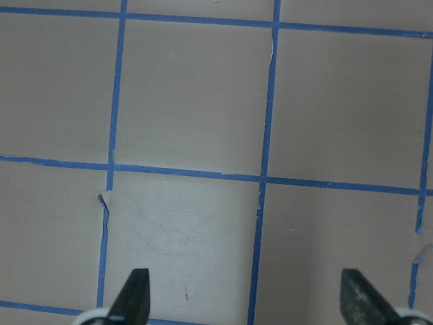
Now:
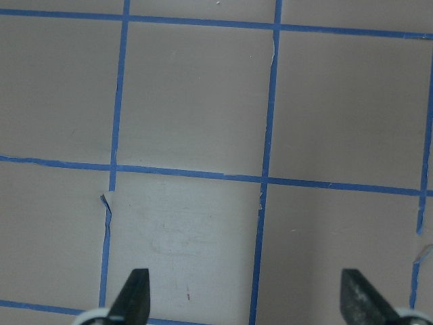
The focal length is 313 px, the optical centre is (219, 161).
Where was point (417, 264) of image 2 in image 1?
[416, 264]
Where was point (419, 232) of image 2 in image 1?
[418, 232]
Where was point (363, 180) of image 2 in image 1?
[362, 179]
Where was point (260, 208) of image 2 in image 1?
[259, 207]
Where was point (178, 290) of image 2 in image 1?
[177, 290]
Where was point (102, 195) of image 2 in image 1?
[99, 194]
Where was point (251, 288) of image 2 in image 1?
[249, 288]
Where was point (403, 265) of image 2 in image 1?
[402, 265]
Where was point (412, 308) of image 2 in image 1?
[411, 308]
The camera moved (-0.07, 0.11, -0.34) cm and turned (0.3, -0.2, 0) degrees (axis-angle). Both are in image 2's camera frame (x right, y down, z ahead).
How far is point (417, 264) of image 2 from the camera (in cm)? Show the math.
Match in image 1: (416, 264)
Lens distortion: small
Without the rotation = (416, 264) rotated by (-0.3, 0.2, 0) degrees = (418, 266)
Disparity in y = 266 - 264 = 2 px, too small to triangulate
Estimated depth ≈ 47.6 cm
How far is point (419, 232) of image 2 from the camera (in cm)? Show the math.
Match in image 1: (418, 232)
Lens distortion: small
Without the rotation = (418, 232) rotated by (-0.3, 0.2, 0) degrees = (420, 234)
Disparity in y = 234 - 232 = 2 px, too small to triangulate
Estimated depth ≈ 47.6 cm
